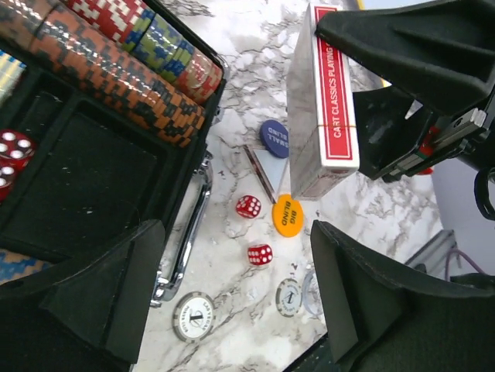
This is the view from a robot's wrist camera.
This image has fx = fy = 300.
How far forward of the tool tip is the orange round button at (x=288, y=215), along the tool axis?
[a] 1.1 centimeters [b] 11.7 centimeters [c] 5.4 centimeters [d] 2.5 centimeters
[b]
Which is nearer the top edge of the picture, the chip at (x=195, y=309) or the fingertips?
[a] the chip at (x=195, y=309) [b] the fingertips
[b]
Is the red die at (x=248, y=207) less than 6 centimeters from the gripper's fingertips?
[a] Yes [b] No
[b]
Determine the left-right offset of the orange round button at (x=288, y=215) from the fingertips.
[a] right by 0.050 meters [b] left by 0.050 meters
[a]
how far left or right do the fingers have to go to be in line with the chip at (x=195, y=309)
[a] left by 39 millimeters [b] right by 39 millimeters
[a]
